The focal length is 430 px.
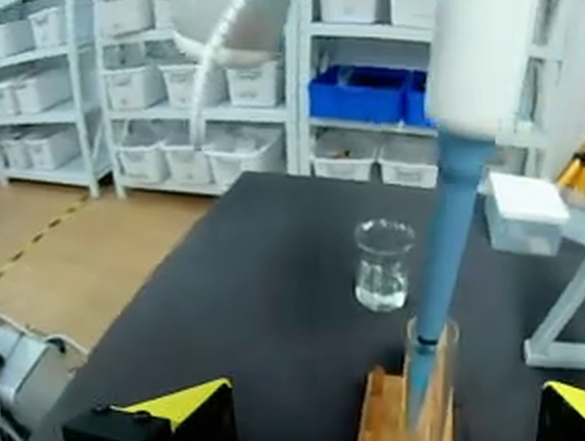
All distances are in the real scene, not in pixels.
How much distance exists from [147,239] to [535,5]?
2164mm

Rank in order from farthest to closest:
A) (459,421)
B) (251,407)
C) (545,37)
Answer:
(545,37) → (251,407) → (459,421)

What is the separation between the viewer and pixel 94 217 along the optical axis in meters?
2.34

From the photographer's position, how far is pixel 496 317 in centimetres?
43.9

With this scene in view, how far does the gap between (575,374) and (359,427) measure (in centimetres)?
22.9

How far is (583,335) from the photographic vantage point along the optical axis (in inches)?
15.44

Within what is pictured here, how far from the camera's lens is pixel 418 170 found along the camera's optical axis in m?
1.93

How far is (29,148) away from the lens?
2.67 m

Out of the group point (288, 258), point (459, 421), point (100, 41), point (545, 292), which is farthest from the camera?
point (100, 41)

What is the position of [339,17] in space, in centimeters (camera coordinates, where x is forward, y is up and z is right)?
(173.9, 89.0, 16.9)

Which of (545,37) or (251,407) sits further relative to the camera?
(545,37)

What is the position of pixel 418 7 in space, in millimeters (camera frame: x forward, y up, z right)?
(1576, 893, 482)

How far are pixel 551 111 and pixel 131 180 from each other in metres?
2.30

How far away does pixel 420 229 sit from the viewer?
615mm

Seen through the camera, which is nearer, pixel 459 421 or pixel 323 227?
pixel 459 421

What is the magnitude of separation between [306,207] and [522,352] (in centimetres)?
40.4

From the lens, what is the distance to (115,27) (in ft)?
6.42

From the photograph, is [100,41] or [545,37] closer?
[545,37]

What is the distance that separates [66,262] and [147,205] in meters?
0.61

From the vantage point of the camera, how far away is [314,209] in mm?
684

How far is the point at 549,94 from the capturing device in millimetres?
1810

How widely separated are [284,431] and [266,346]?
0.351 feet

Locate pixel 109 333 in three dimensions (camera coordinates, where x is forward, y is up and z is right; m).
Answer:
(0.456, -0.125, -0.218)
